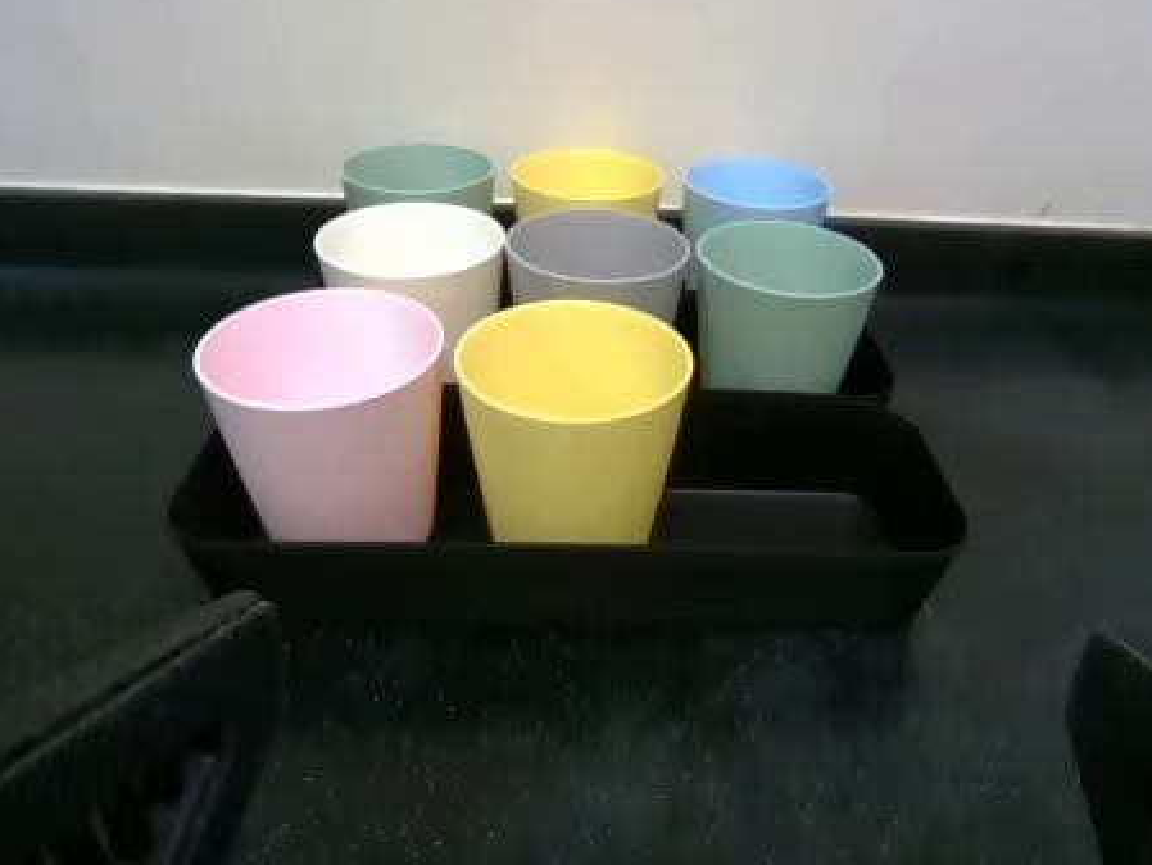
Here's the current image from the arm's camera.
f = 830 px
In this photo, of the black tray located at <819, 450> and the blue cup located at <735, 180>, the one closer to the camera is the black tray.
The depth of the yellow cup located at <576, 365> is 30 cm.
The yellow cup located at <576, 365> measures 6 cm across.
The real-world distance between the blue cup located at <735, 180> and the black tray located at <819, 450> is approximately 17 cm.
